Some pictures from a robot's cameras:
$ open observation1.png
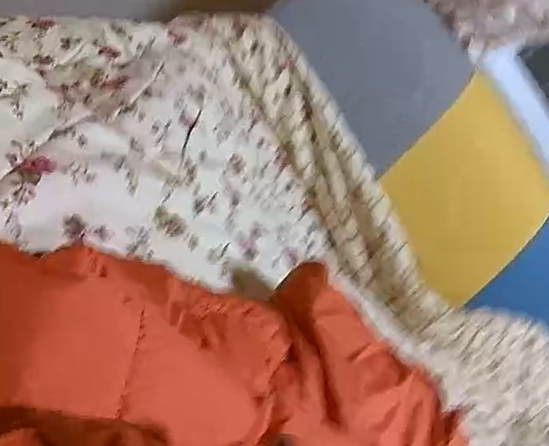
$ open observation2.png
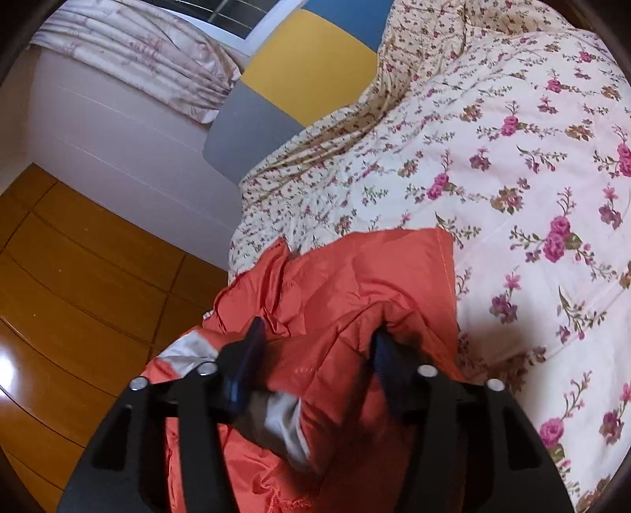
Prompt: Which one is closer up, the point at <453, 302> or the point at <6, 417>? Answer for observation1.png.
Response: the point at <6, 417>

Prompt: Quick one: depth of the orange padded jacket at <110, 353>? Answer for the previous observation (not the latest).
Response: 15.2cm

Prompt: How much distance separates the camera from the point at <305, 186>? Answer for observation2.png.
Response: 85.7cm

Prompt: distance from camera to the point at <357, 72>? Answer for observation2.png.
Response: 60.6cm

